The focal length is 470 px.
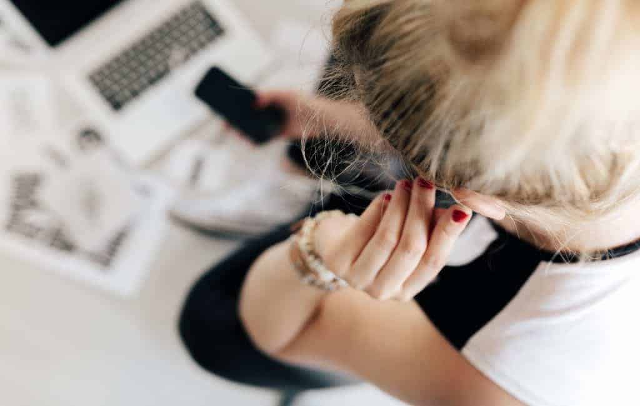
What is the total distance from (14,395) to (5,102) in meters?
0.52

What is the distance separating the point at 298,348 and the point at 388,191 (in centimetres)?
31

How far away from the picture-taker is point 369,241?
46 cm

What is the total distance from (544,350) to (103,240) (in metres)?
0.73

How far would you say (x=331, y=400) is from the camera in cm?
96

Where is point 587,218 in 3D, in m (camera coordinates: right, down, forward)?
(0.19, 0.01, 0.34)

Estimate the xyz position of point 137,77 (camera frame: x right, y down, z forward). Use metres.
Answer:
(-0.29, -0.20, 0.75)

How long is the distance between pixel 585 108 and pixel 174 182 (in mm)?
728

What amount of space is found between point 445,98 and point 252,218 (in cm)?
66

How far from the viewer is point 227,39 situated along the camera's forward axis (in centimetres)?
79

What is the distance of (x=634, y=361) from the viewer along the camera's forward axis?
427 millimetres

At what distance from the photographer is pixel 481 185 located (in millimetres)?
309

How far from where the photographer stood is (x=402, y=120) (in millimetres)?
308

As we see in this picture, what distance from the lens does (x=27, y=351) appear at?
858 millimetres

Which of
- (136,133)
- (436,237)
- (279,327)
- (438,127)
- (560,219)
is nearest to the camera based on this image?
(438,127)

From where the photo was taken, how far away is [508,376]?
452mm

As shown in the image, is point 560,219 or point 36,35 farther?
point 36,35

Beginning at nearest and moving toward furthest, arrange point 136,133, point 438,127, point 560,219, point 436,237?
1. point 438,127
2. point 560,219
3. point 436,237
4. point 136,133

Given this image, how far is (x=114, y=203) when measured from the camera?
865mm

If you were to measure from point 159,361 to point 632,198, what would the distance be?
0.83 m

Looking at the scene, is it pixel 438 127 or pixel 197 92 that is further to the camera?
pixel 197 92

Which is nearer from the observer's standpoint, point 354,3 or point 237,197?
point 354,3

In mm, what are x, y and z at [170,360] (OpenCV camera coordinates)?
(-284, 298, 900)
